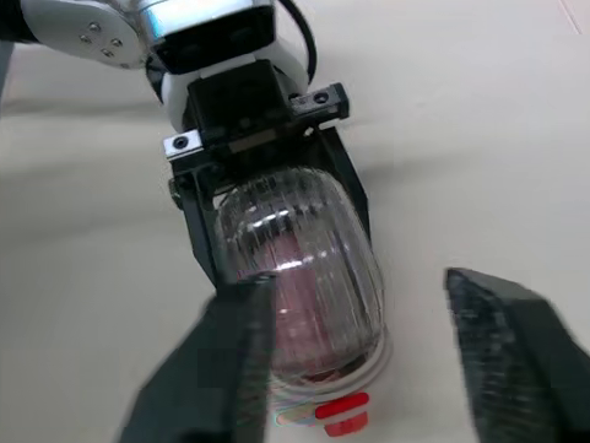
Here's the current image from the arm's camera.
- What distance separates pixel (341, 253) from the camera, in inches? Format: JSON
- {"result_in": 6.0}
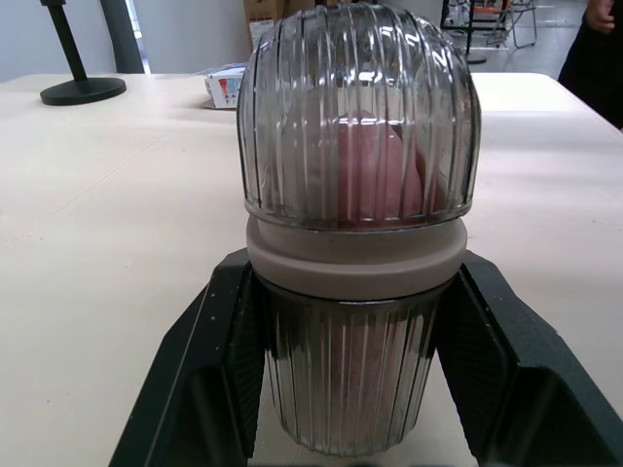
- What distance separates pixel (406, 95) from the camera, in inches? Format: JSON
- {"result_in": 2.5}
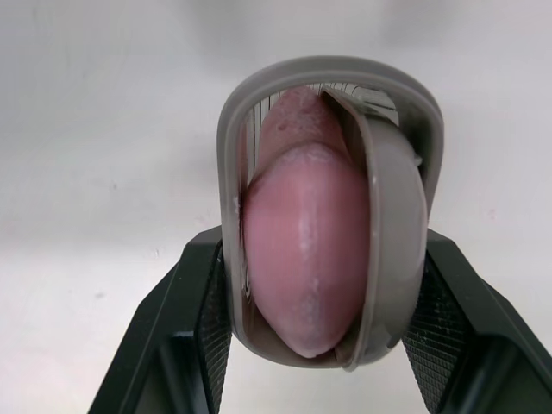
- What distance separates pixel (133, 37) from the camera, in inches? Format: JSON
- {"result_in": 5.0}
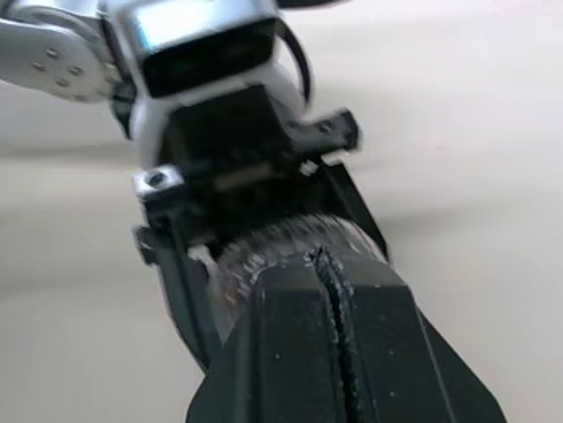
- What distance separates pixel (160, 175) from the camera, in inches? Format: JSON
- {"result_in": 8.2}
